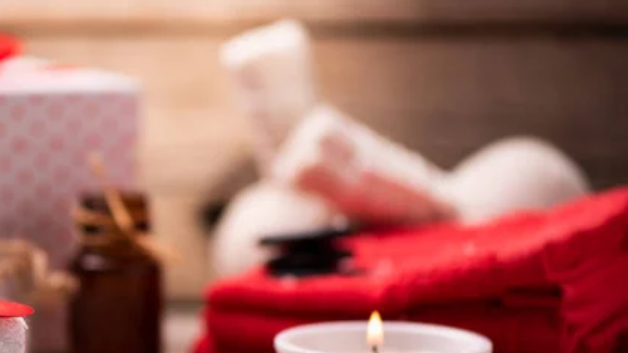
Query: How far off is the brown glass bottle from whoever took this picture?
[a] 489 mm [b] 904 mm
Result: b
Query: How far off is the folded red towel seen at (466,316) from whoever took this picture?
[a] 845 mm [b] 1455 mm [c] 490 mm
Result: a
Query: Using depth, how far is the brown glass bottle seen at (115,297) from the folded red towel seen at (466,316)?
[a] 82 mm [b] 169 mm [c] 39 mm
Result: b
